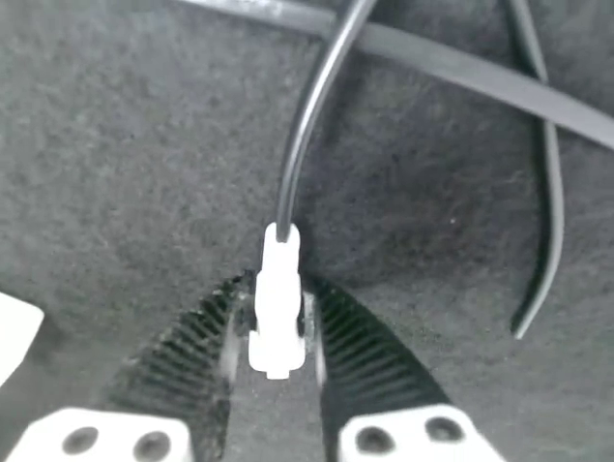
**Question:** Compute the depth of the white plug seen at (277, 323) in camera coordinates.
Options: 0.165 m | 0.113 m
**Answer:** 0.113 m

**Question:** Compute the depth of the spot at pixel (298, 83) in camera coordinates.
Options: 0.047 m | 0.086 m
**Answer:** 0.086 m

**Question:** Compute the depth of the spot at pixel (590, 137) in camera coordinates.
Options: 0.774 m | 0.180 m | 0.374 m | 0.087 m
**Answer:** 0.087 m

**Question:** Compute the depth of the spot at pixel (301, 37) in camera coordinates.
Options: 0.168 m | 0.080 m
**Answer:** 0.080 m

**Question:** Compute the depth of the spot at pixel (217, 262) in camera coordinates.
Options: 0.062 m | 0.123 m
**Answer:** 0.123 m

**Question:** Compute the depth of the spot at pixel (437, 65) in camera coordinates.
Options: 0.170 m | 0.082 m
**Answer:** 0.082 m

